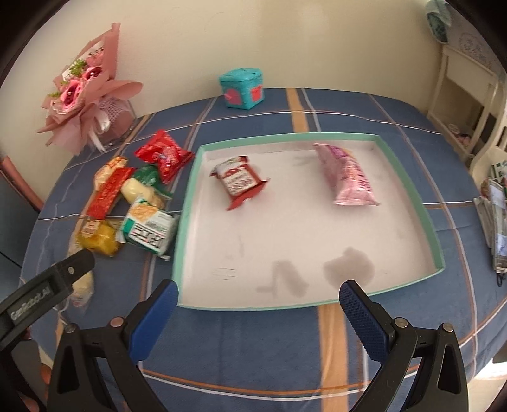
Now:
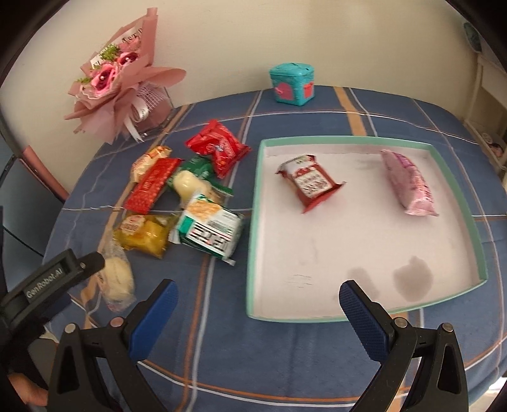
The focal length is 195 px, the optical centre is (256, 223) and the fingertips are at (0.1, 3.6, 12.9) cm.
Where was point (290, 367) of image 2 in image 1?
[220, 355]
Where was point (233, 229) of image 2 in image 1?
[167, 228]
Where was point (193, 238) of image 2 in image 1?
[134, 237]
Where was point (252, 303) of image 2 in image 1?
[180, 294]
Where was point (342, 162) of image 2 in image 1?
[279, 159]
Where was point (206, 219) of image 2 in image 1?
[145, 220]
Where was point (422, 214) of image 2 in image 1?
[357, 204]
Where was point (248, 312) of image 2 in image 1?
[178, 302]
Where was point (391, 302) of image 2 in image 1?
[322, 294]
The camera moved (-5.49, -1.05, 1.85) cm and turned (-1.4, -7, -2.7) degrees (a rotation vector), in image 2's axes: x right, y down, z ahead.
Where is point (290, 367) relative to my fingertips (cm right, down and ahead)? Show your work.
In image 1: (220, 355)
Lens distortion: too large to triangulate
Estimated depth ≈ 14.5 cm
Right of the camera ≈ 3.2 cm
Down from the camera ≈ 13.6 cm
From the fingertips = (right, down, depth) - fingertips = (3.2, 13.6, 14.5) - (0.1, 3.6, 12.9) = (3.1, 10.0, 1.6) cm
Would closing now pinch that exact spot? no
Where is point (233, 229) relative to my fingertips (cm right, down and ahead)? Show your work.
In image 1: (167, 228)
Lens distortion: too large to triangulate
Estimated depth ≈ 21.1 cm
Right of the camera = (x - centre x) * depth / focal length = (233 - 256) * 21.1 / 195 = -2.5 cm
Down from the camera = (y - centre y) * depth / focal length = (229 - 223) * 21.1 / 195 = 0.6 cm
From the fingertips = (right, down, depth) - fingertips = (-2.5, 0.6, 21.1) - (0.1, 3.6, 12.9) = (-2.6, -3.0, 8.2) cm
Would closing now pinch that exact spot? no
